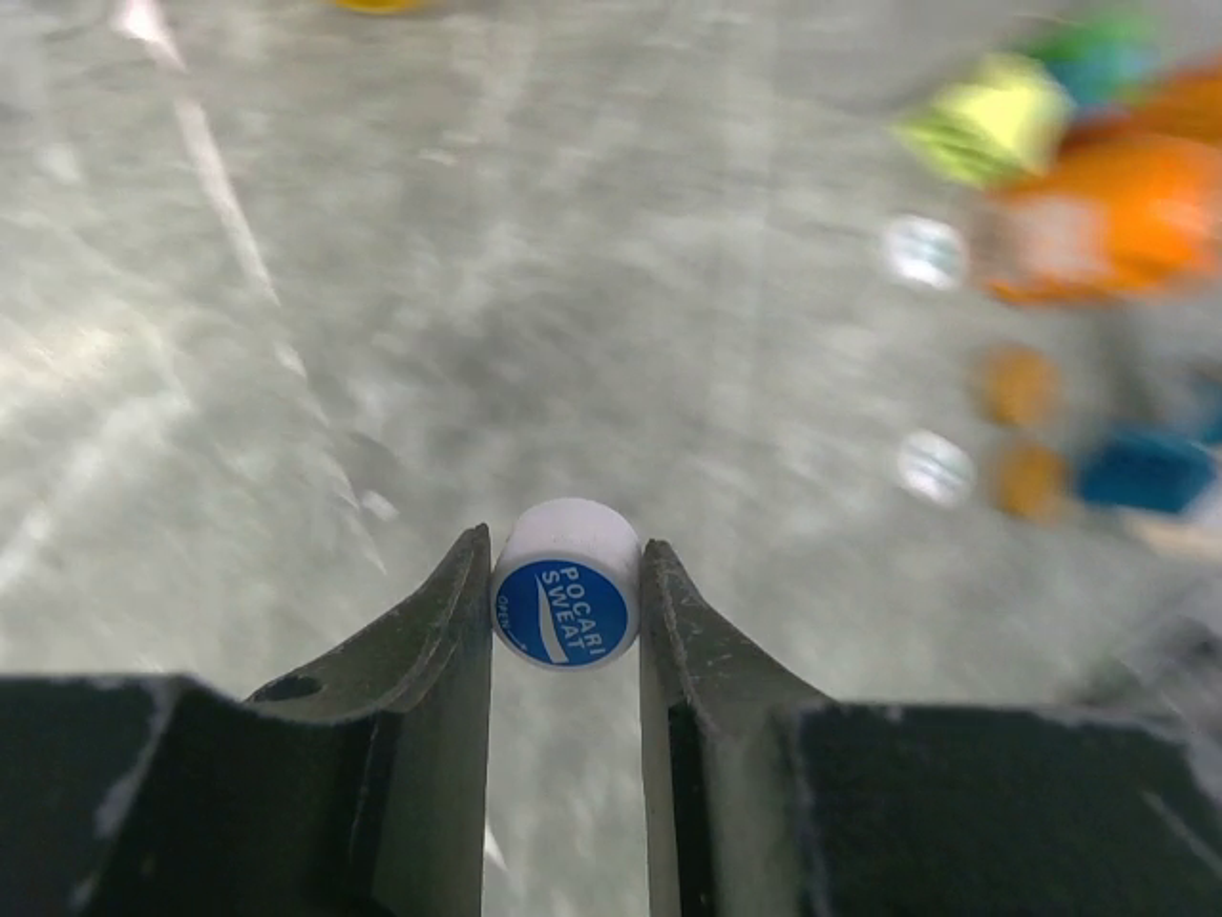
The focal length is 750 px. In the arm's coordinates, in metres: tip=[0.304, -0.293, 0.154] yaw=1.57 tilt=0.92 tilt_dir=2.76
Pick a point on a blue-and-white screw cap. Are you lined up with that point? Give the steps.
Blue-and-white screw cap: at (566, 574)
Spot straight below the gripper: (578, 551)
Gap right in the image ≈ -0.009 m
Gap up in the image ≈ -0.001 m
Image right, in the arm's axes = (cos(yaw), sin(yaw)) = (cos(1.57), sin(1.57)) = (0.001, 1.000)
Image up, in the arm's axes = (-sin(yaw), cos(yaw)) = (-1.000, 0.001)
Move = gap right × image right + gap up × image up = -0.009 × (0.001, 1.000) + (-0.001) × (-1.000, 0.001) = (0.001, -0.009) m
Target = tip + move = (0.304, -0.293) + (0.001, -0.009) = (0.305, -0.302) m
Length of the move = √(0.001² + (-0.009)²) = 0.009 m
Lined up (within 0.02 m)? 0.009 < 0.02, so yes
